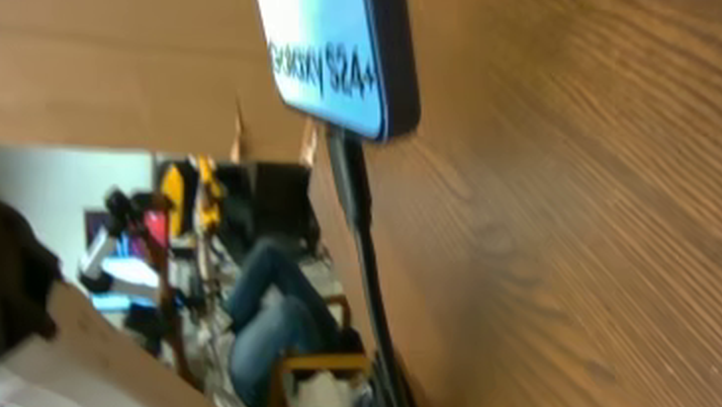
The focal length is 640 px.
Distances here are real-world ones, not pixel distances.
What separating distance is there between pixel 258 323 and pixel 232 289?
190 mm

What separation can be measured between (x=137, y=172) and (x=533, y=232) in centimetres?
325.0

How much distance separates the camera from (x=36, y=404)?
0.332m

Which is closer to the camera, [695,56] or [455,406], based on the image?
[695,56]

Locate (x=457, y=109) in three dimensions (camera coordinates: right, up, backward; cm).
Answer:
(7.2, 6.9, -48.3)

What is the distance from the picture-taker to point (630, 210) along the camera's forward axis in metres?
0.306

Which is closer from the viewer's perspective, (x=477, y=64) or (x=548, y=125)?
(x=548, y=125)

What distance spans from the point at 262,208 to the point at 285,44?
304.8 cm

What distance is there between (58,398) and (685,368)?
1.013ft

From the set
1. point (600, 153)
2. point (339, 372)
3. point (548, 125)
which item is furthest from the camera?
point (339, 372)

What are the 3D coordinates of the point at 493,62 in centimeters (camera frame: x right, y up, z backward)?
(8.9, 9.4, -43.6)

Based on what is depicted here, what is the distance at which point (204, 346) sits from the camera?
2.071 metres

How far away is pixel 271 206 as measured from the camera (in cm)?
317.8

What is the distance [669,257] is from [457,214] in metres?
0.207

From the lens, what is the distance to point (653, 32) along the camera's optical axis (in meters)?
0.296

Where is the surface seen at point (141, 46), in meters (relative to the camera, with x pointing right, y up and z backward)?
(-0.282, 0.201, -0.833)

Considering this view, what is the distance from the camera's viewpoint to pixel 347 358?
2.119 meters

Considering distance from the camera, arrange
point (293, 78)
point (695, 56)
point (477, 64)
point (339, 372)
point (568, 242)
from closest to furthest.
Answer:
1. point (293, 78)
2. point (695, 56)
3. point (568, 242)
4. point (477, 64)
5. point (339, 372)

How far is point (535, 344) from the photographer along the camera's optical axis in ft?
1.238

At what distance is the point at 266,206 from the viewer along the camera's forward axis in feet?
10.398

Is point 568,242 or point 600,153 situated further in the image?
point 568,242

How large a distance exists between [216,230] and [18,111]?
7.617 feet

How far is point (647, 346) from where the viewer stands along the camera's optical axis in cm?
29.1
